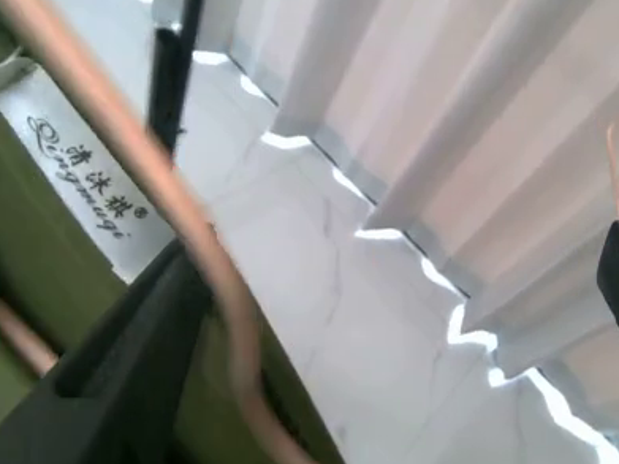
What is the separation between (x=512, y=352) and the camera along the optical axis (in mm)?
1358

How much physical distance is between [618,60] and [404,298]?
798mm

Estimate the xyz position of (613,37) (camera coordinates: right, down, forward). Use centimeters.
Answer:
(54.8, -35.4, 87.5)

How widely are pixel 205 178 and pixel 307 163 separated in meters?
0.322

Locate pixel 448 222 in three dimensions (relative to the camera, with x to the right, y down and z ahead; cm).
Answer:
(38.7, -2.7, 139.3)

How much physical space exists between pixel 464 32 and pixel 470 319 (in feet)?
2.470

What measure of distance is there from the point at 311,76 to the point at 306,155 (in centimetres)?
26.2

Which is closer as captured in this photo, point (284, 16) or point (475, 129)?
point (475, 129)

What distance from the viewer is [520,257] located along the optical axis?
1267 mm

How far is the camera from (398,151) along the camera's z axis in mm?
1391

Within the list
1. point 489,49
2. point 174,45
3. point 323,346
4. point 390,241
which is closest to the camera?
point 174,45

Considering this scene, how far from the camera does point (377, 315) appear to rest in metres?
1.371

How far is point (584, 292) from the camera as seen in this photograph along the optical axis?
1139 millimetres

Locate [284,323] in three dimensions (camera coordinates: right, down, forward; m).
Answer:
(-0.060, 0.226, 1.273)

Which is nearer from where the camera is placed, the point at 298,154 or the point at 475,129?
the point at 475,129

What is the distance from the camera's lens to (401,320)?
1.389m

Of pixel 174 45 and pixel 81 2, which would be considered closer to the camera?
pixel 174 45

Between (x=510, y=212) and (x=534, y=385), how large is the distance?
553mm

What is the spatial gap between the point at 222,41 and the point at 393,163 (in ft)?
2.254

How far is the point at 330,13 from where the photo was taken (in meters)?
1.270

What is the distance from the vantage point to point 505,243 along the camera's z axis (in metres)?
1.281

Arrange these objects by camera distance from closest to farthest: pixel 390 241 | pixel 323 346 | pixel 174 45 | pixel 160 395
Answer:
1. pixel 160 395
2. pixel 174 45
3. pixel 323 346
4. pixel 390 241

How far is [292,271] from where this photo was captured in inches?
53.59
